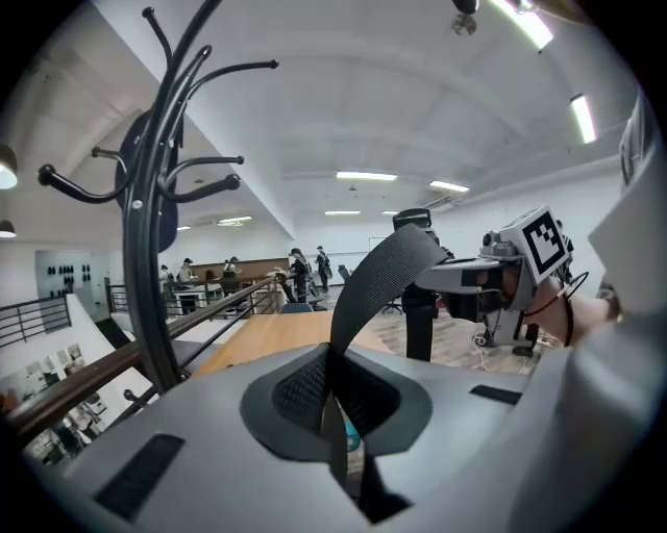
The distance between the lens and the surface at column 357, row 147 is 2.78 m.
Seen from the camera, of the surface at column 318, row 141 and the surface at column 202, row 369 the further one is the surface at column 318, row 141.
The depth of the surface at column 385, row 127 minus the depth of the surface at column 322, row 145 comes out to -0.44 m.
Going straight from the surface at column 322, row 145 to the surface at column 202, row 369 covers 3.64 m.
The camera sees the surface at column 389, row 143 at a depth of 2.63 m.
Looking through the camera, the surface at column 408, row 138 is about 2.46 m away.
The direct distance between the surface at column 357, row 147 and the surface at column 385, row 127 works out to 0.70 m.
